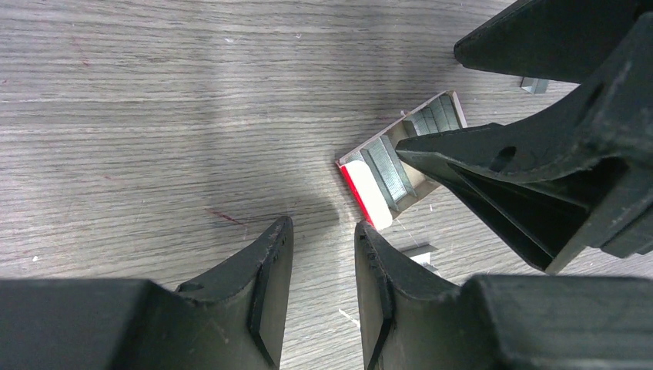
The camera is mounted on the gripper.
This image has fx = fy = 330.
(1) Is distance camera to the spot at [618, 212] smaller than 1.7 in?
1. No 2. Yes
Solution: 1
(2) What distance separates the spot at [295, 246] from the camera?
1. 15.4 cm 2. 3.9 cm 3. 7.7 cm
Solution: 1
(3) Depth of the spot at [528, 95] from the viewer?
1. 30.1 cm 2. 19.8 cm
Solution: 2
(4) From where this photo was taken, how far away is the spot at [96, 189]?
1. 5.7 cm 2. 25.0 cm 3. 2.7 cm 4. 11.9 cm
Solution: 4
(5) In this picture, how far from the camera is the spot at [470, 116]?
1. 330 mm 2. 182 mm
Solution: 2
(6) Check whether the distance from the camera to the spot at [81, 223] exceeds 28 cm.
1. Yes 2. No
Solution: 2
